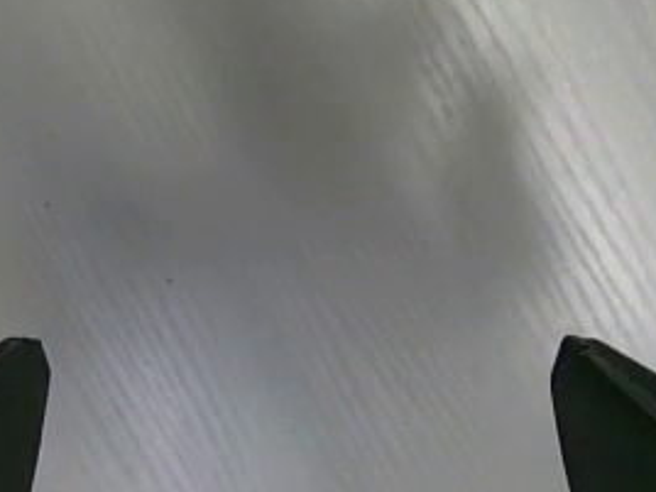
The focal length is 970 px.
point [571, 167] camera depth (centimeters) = 23.4
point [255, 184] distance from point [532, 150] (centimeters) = 6.8
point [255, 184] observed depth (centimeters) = 23.9
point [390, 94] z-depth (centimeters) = 23.3
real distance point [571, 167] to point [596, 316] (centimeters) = 3.8
